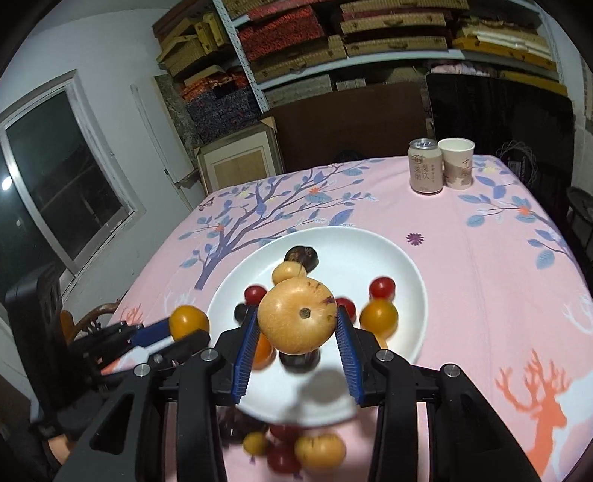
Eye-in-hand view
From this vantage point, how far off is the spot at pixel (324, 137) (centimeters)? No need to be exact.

119

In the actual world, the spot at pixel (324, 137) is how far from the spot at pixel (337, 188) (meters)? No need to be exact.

0.85

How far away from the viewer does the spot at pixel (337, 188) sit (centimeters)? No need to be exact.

48

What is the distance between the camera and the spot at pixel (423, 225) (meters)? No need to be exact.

0.32

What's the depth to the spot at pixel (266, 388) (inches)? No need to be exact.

8

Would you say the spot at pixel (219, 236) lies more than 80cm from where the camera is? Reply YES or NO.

NO

